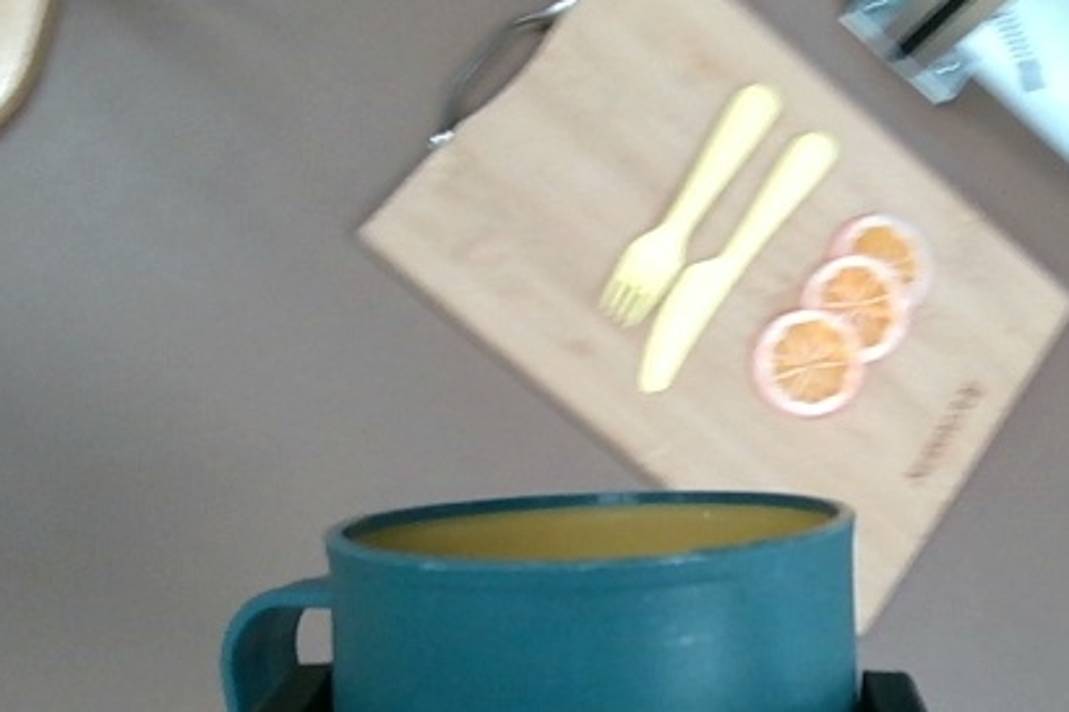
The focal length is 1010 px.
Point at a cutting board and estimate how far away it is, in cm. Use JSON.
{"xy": [512, 222], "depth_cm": 51.3}
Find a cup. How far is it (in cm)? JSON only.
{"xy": [598, 687], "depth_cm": 11.6}
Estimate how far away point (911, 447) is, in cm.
54.9
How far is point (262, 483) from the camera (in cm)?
47.7
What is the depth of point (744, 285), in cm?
53.7
